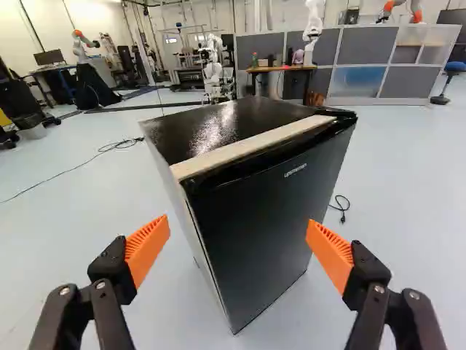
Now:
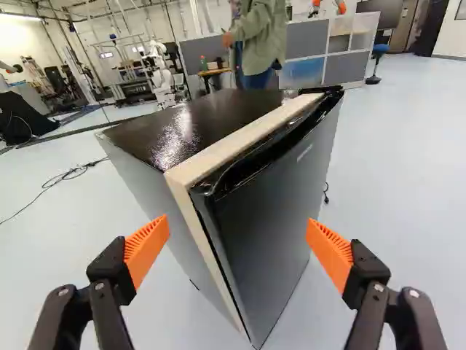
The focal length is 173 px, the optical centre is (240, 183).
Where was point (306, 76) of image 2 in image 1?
[362, 85]
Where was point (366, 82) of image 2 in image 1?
[431, 100]
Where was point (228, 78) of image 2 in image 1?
[277, 77]
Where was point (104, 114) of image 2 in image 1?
[158, 96]
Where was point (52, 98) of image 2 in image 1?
[120, 74]
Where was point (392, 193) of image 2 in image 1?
[421, 230]
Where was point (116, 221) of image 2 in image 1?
[147, 192]
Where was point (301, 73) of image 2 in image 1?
[356, 80]
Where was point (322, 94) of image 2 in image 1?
[332, 118]
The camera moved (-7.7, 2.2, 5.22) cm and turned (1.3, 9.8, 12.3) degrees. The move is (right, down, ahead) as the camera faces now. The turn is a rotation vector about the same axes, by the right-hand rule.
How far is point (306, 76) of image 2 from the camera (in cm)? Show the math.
In image 1: (362, 85)
Lens distortion: small
Without the rotation = (362, 85) rotated by (-1.3, -9.8, -12.3) degrees = (301, 80)
Parallax in x = 301 - 306 = -5 px, too small to triangulate
Depth ≈ 332.6 cm
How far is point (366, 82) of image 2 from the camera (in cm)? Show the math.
In image 1: (431, 100)
Lens distortion: too large to triangulate
Depth ≈ 353.7 cm
